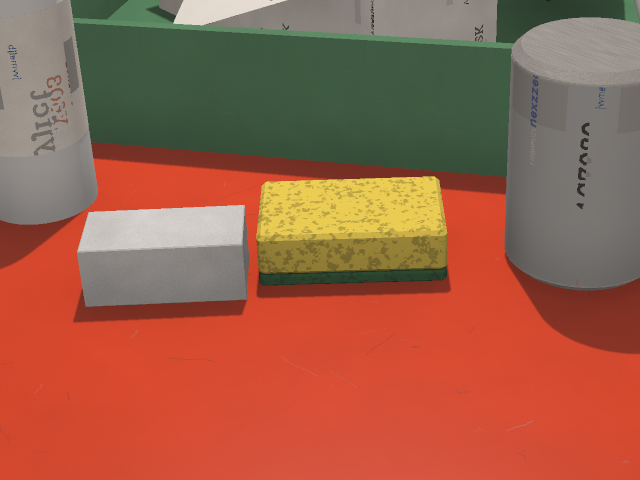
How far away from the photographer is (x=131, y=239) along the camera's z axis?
1.932 feet

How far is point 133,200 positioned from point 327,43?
0.444ft

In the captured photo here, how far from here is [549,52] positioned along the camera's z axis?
1.830ft

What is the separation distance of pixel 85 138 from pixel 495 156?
8.71 inches

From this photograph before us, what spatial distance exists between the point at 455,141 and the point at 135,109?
0.188 m

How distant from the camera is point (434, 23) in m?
0.773

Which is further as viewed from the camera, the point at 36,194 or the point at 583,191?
the point at 36,194

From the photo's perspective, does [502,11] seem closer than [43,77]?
No

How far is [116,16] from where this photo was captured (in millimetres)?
931

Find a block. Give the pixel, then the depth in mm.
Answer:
(164,256), 584 mm

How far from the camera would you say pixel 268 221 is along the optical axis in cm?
60.6

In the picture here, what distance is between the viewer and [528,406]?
0.519 metres

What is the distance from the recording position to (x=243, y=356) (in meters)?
0.557

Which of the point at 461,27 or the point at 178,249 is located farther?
the point at 461,27

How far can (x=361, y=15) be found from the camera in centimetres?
74.9

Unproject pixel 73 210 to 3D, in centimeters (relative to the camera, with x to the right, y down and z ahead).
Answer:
(-13.2, -1.6, 67.4)

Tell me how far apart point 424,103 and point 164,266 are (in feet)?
0.601

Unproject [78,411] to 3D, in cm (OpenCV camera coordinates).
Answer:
(-10.1, 7.2, 52.8)
